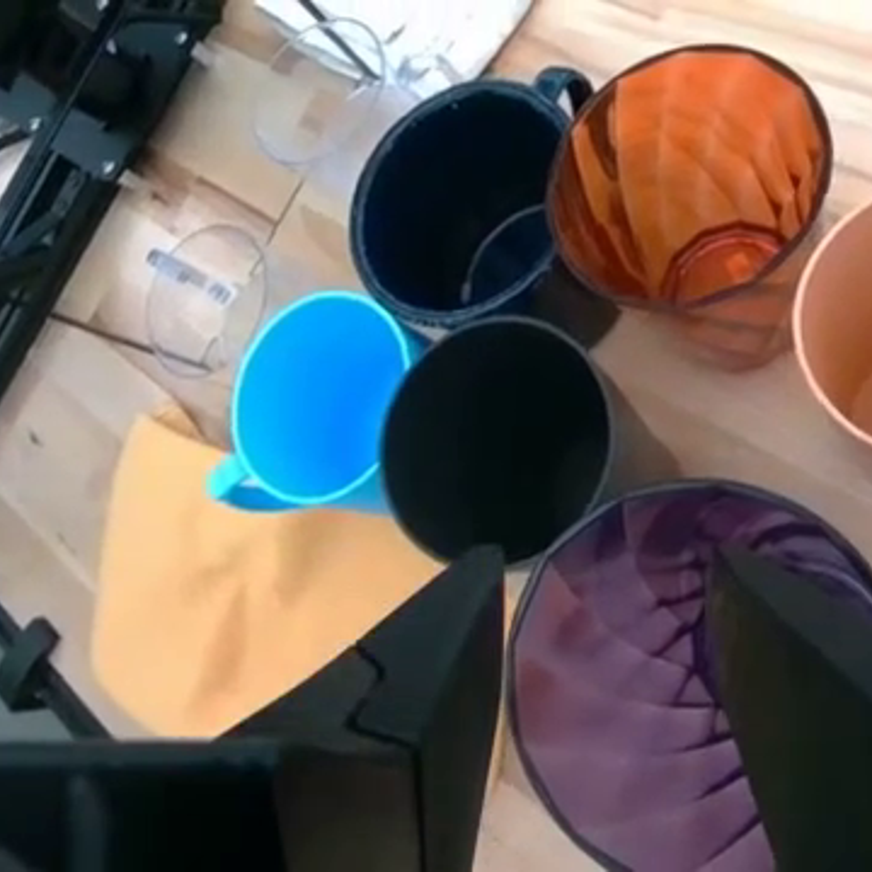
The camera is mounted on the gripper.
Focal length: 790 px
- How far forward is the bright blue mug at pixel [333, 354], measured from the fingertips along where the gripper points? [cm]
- Approximately 24.2 cm.
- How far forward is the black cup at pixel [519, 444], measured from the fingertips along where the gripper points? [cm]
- Approximately 19.0 cm.
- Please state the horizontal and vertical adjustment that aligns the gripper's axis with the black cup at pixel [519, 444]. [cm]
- The sideways and vertical offset from the gripper's axis to the black cup at pixel [519, 444] is 2.1 cm to the left and 5.3 cm down.
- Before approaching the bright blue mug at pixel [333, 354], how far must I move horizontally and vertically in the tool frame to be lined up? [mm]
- It's 105 mm to the left and 30 mm down.
